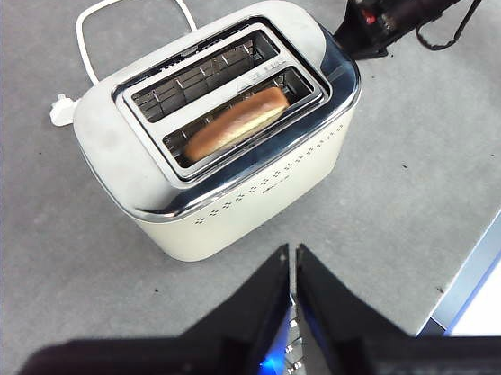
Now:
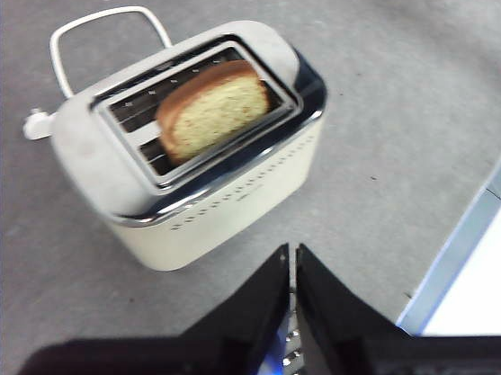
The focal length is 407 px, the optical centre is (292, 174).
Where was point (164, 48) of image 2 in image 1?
[189, 31]
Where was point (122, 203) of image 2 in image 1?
[145, 197]
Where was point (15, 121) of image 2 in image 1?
[42, 107]
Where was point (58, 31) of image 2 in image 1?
[83, 13]
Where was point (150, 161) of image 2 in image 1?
[174, 153]
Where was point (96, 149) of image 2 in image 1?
[119, 141]
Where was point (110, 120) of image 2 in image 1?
[133, 109]
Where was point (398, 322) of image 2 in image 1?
[429, 317]
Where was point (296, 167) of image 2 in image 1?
[324, 157]
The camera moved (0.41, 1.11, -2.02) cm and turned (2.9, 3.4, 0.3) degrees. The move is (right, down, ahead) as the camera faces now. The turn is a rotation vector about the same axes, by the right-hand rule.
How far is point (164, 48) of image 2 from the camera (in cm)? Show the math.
Match in image 1: (189, 31)
Lens distortion: small
Without the rotation = (189, 31) rotated by (-2.9, -3.4, -0.3) degrees = (164, 52)
Shift in y = 52 − 48 = 4 px, too small to triangulate
Estimated depth ≈ 63.2 cm
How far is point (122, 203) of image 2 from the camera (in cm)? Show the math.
Match in image 1: (145, 197)
Lens distortion: small
Without the rotation = (145, 197) rotated by (-2.9, -3.4, -0.3) degrees = (117, 219)
Shift in y = 219 − 203 = 16 px
Pixels from centre = 219 − 174 = 45 px
Depth = (focal length × move down − pixels from centre × move ahead) ÷ shift = (407 × 1.11 − 45 × (-2.02)) ÷ 16 = (451.77 − (-90.9)) ÷ 16 = 542.67 ÷ 16 = 33.9 cm
